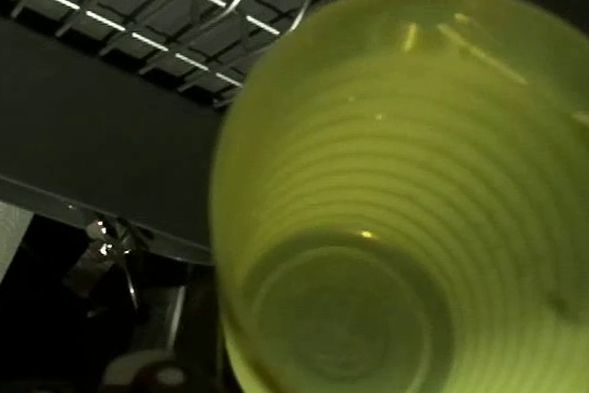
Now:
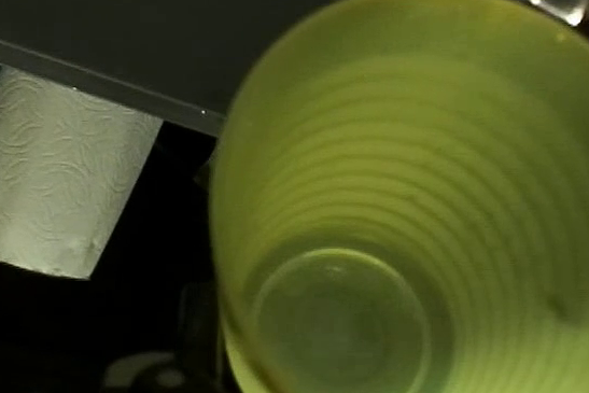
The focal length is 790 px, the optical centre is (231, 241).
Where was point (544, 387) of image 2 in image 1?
moved
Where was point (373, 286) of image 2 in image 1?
moved
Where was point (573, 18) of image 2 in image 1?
hidden
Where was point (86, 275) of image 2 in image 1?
out of view
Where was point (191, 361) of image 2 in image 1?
on the gripper
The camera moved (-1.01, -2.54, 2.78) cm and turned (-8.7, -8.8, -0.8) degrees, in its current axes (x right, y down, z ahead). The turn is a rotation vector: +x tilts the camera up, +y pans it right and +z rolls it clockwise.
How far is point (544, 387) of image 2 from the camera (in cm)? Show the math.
Same point in image 1: it moved, so can't triangulate
Estimated depth ≈ 15.8 cm
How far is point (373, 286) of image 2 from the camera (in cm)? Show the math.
Same point in image 1: it moved, so can't triangulate
Estimated depth ≈ 20.6 cm
